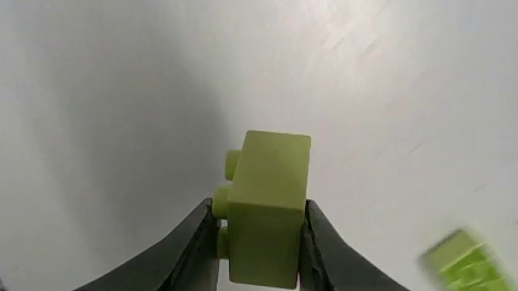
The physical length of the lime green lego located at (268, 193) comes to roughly 1.7 inches.
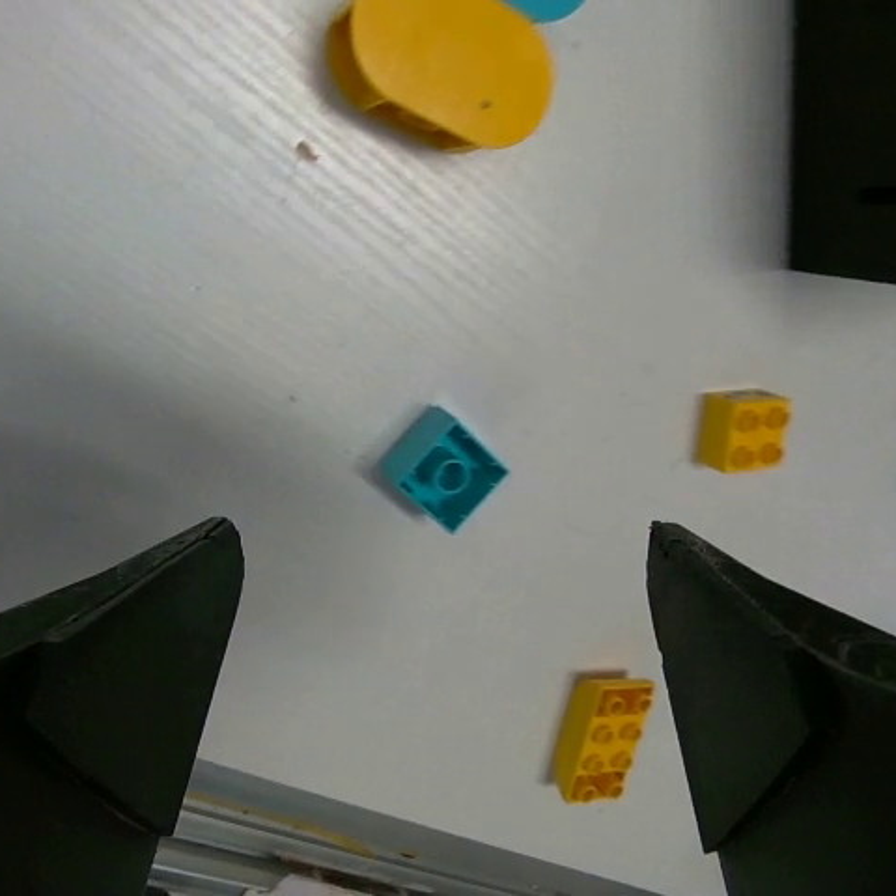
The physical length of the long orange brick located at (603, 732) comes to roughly 2.6 inches.
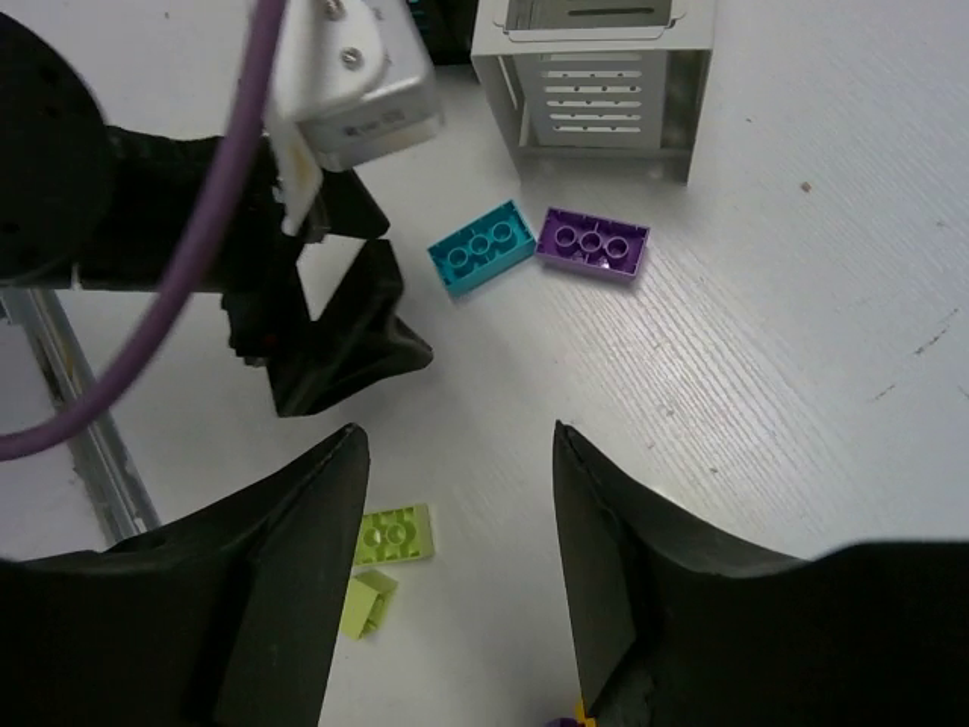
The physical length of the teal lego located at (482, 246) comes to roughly 2.6 inches.
